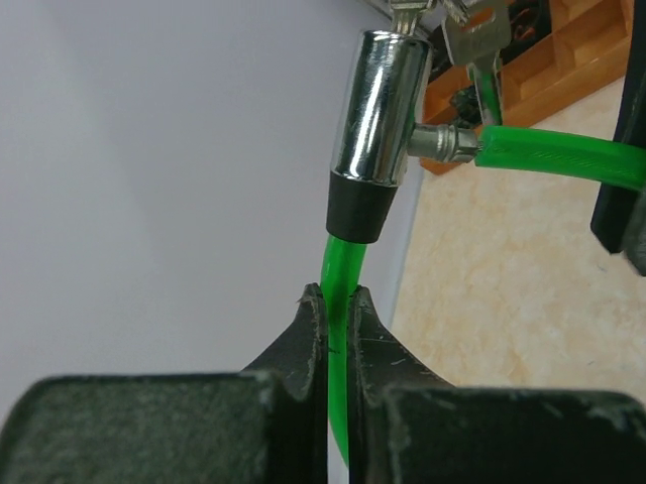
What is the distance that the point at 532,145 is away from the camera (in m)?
0.11

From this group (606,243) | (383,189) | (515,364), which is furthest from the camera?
(515,364)

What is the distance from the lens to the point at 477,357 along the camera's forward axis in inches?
22.08

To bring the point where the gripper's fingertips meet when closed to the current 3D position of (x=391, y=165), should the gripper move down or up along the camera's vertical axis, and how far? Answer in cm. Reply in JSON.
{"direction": "up", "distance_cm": 4.0}

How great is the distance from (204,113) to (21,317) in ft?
1.17

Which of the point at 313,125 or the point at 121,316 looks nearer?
the point at 121,316

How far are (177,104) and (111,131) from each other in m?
0.10

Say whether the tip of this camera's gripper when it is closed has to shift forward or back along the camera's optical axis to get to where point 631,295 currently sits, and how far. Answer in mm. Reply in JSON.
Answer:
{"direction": "forward", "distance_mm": 276}

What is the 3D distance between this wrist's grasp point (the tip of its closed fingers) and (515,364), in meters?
0.44

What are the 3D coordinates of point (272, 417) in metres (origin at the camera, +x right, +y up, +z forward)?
(-0.004, -0.014, 0.034)

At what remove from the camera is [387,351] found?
9.0 centimetres

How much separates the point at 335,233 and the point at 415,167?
2.367 ft

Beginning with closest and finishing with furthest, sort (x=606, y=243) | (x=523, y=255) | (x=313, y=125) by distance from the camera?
(x=606, y=243) → (x=523, y=255) → (x=313, y=125)

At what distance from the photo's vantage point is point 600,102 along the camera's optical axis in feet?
1.74

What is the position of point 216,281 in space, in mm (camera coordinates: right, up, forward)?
(-154, -58, 639)

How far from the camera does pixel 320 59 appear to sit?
29.42 inches

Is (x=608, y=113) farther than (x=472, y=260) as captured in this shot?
No

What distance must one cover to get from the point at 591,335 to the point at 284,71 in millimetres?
579

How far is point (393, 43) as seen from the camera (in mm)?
106

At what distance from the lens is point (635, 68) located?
13.3 centimetres

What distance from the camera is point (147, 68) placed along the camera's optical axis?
0.62m

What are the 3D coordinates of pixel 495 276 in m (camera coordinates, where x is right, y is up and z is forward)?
(0.234, -0.047, 0.581)

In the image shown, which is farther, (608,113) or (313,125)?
(313,125)

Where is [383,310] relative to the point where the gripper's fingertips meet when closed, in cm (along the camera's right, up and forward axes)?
(9.9, -9.9, 60.8)

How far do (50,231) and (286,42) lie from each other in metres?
0.45

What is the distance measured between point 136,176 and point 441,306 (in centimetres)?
47.1

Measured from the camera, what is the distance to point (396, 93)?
0.11 m
